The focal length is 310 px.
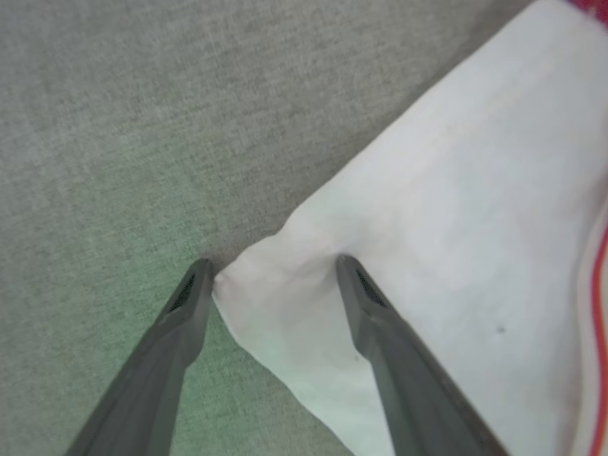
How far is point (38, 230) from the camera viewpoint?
0.318 ft

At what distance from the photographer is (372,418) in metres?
0.108

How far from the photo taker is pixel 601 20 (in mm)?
94

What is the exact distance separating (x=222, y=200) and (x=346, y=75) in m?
0.054

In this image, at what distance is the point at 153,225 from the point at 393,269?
0.258ft

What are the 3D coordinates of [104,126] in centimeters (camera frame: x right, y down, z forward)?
(-6.4, -3.3, 9.4)

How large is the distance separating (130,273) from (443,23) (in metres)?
0.125

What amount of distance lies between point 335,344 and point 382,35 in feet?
0.320

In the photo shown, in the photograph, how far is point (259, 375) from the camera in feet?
0.348

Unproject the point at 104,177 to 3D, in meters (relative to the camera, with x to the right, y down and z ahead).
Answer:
(-0.065, -0.017, 0.096)

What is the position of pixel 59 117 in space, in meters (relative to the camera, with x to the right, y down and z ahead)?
(-0.081, -0.037, 0.094)

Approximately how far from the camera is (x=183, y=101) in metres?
0.094

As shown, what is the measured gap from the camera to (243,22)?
9.2 centimetres

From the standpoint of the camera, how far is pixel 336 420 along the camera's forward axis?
0.110m

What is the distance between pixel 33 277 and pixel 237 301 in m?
0.071

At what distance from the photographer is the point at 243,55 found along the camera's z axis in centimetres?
9.3

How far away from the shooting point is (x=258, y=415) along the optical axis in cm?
10.6
